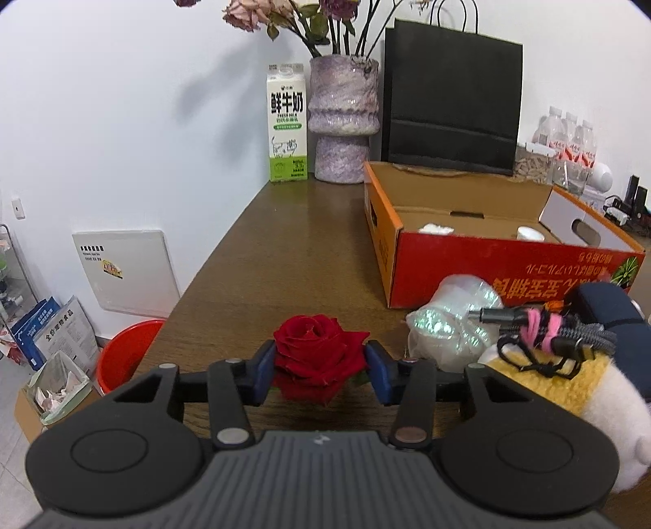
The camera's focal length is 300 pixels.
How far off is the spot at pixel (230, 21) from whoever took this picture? The camera is 321 millimetres from the spot at pixel (230, 21).
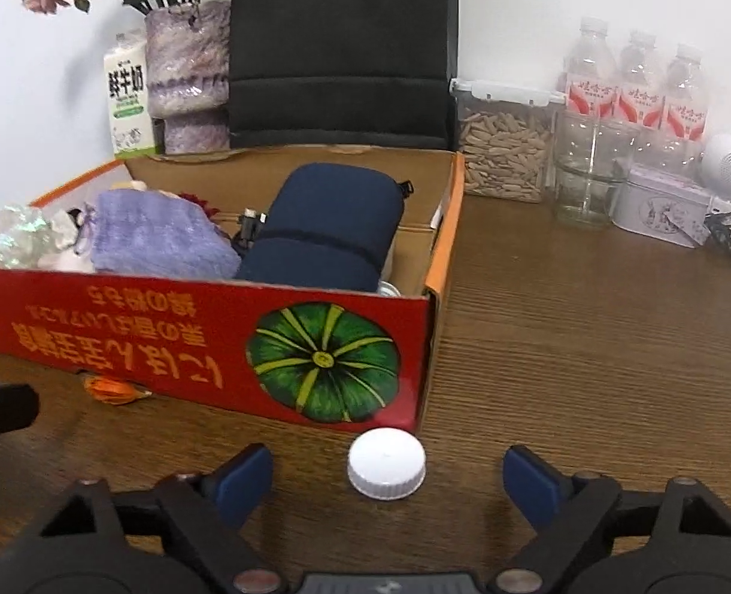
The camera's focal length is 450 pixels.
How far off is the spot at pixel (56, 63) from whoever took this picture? The camera is 638 millimetres from the spot at pixel (56, 63).
